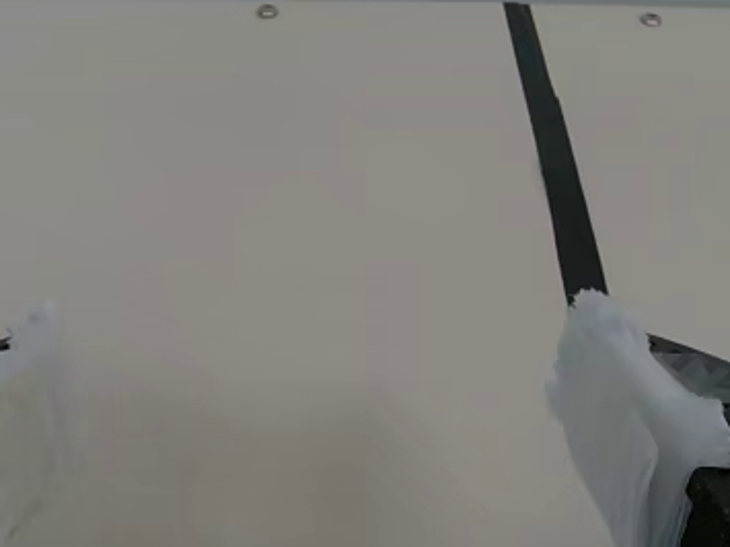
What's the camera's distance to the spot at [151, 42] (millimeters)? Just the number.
531

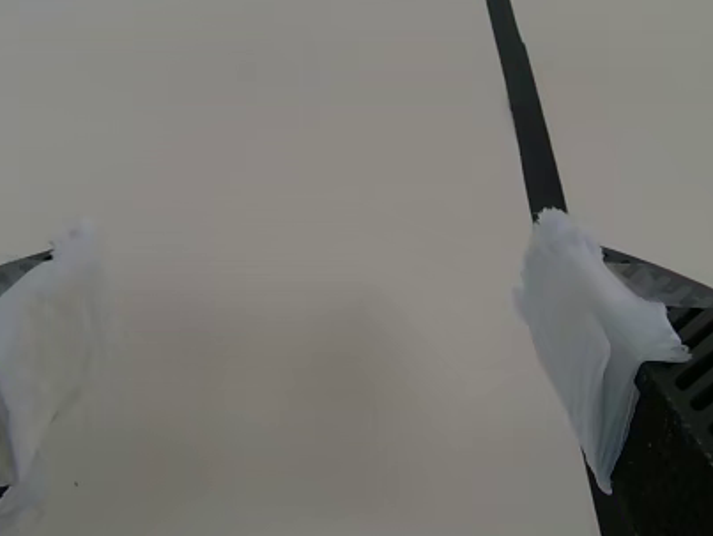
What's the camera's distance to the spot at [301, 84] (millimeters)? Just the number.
448

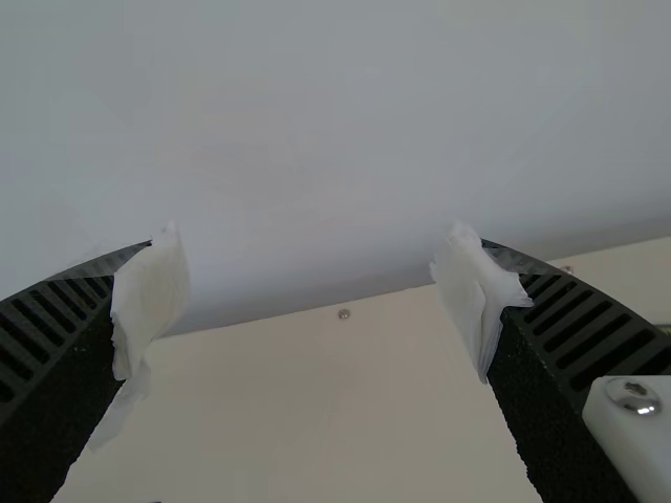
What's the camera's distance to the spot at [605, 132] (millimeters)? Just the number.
420

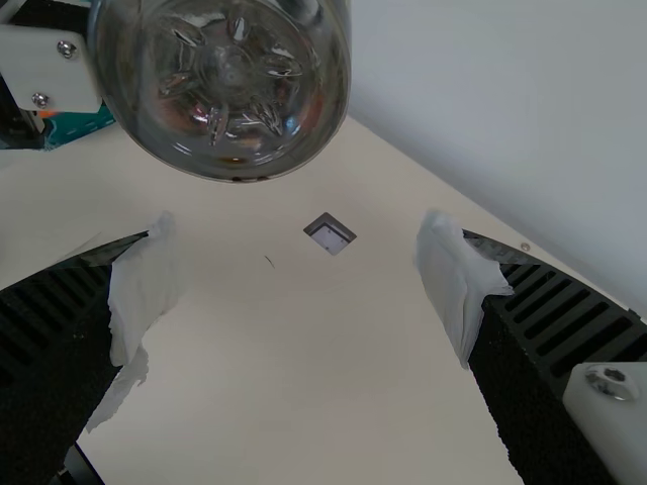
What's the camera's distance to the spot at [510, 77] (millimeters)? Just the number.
548

